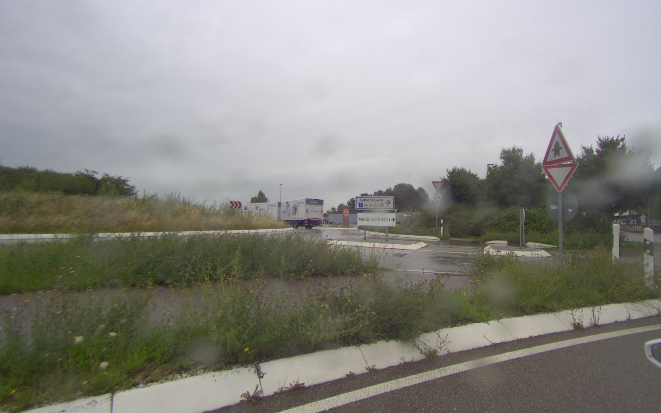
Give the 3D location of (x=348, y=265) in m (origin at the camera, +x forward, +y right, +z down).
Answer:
(7.45, 0.33, 1.20)

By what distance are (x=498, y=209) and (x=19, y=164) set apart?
128ft

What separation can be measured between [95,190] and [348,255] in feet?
113

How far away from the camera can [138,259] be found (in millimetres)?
5712

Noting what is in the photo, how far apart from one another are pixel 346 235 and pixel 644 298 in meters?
11.7

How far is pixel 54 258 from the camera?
19.4 ft

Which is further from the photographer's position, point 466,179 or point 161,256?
point 466,179

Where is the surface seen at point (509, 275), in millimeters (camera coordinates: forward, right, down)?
(4649, 2411, 876)

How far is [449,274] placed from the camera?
7.61 metres

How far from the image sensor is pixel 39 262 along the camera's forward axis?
17.9ft

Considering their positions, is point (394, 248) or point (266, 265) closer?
point (266, 265)

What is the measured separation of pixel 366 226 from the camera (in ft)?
101

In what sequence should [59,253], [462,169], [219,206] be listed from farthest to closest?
[462,169] → [219,206] → [59,253]

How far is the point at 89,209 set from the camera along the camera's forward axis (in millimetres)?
19165

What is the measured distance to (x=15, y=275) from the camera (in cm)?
523

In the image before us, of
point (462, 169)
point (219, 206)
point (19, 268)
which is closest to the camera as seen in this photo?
point (19, 268)

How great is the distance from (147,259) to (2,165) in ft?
110

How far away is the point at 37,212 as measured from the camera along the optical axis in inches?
626

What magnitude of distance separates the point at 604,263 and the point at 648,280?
2.39ft

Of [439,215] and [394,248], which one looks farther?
[439,215]

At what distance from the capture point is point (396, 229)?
2541 centimetres

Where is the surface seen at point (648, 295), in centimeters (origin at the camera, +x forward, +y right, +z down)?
(555, 516, 137)

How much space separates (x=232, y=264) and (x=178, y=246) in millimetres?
1135
